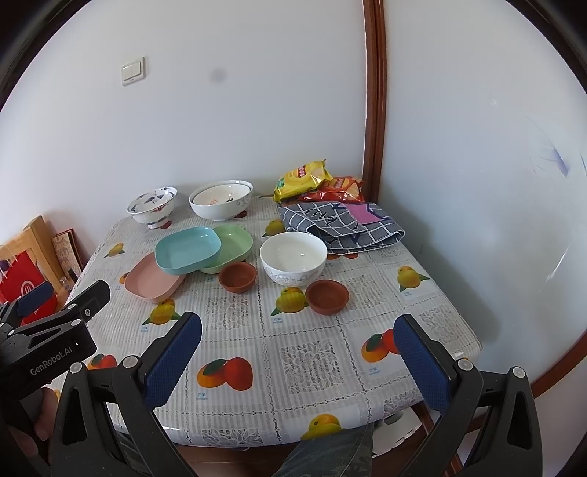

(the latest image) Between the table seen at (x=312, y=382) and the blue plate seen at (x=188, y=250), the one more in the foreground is the table.
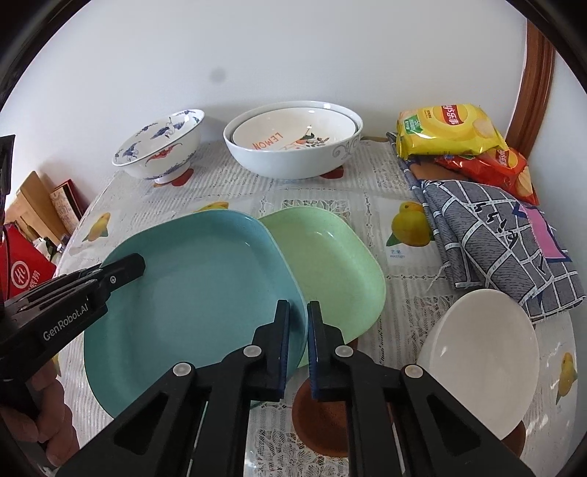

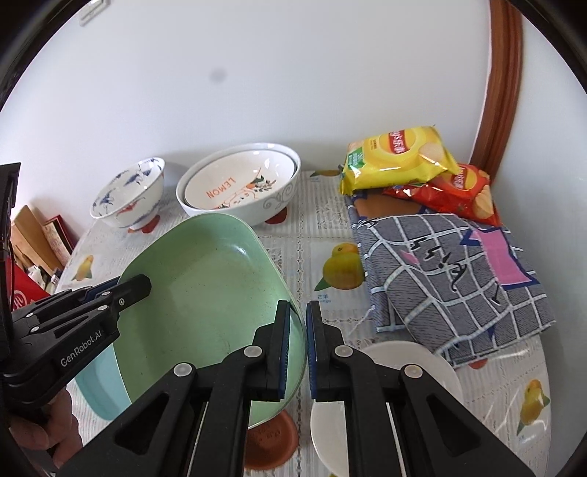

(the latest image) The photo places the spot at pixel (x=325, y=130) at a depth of 38.3 cm.
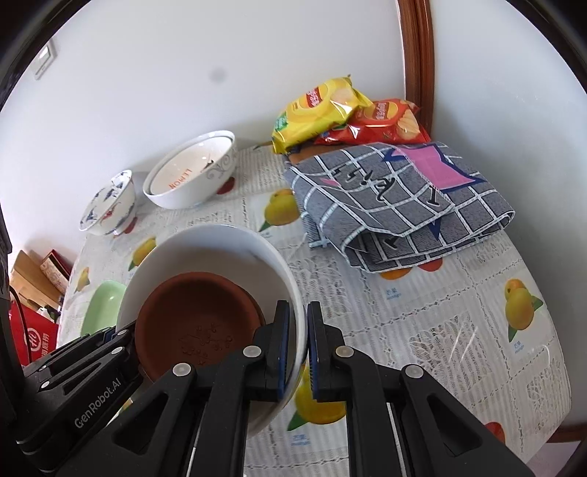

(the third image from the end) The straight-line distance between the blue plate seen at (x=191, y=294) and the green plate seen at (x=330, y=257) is 13.5 cm.
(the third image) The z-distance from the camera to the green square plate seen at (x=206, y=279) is 15.4 cm.
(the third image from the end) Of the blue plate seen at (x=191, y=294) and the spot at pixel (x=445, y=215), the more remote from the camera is the spot at pixel (x=445, y=215).
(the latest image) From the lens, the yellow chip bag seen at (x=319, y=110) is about 31.4 cm away.
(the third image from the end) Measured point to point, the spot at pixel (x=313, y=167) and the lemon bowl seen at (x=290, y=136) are 14.1 cm apart.
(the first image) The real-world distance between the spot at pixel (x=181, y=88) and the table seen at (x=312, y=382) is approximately 82.8 cm.
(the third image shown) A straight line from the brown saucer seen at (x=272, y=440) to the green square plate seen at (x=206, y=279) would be 15.4 cm long.
